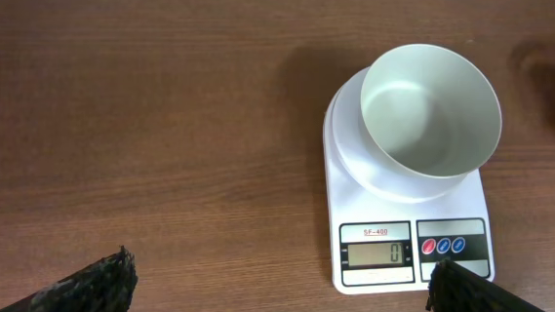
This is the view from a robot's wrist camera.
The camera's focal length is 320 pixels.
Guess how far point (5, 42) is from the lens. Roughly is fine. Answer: That's 35 centimetres.
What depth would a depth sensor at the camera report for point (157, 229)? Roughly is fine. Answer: Around 30 centimetres.
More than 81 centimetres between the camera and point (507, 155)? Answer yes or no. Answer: No
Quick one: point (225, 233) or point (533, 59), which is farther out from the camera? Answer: Point (533, 59), by depth.
